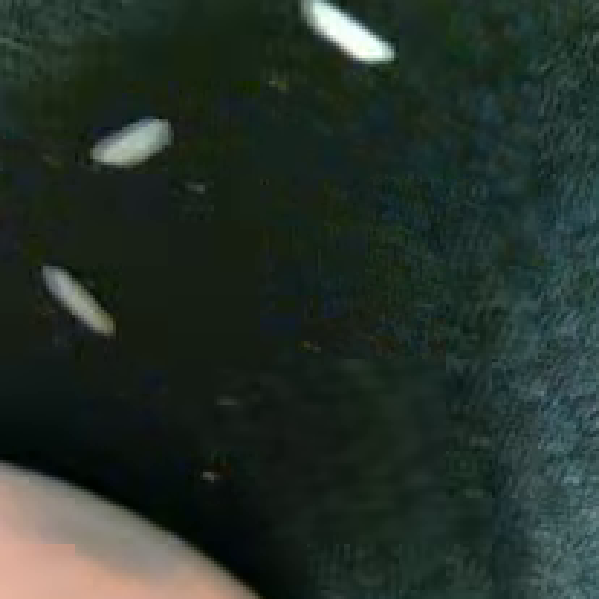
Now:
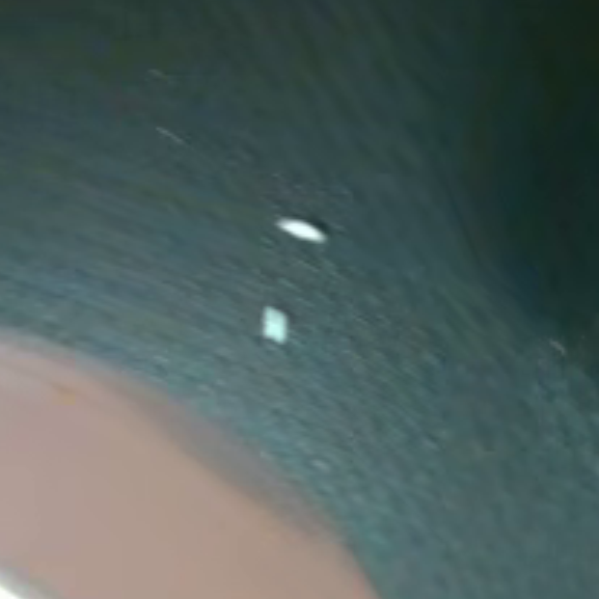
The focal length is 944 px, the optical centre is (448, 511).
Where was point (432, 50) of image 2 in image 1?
out of view
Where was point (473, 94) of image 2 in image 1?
out of view
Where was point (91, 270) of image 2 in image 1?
out of view
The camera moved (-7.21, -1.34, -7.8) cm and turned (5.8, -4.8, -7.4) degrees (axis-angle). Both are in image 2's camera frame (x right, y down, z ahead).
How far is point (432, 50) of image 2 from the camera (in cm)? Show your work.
Same point in image 1: out of view, so can't triangulate
Estimated depth ≈ 15.2 cm
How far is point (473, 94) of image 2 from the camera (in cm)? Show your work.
Same point in image 1: out of view, so can't triangulate
Estimated depth ≈ 15.3 cm
